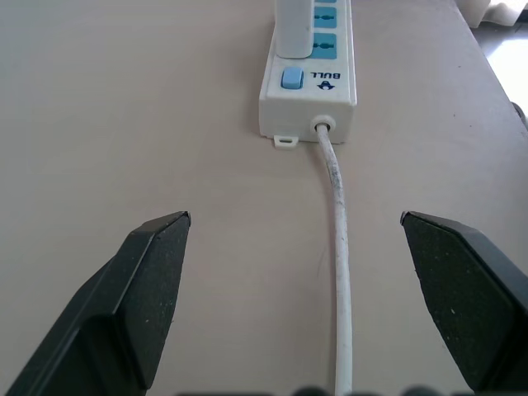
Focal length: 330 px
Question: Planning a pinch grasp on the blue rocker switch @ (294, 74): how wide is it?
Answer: About 1.2cm, judging by the image.

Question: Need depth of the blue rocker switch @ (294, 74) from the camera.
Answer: About 19.2cm from the camera.

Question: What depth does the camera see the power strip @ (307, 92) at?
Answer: Estimated at 18.7cm.

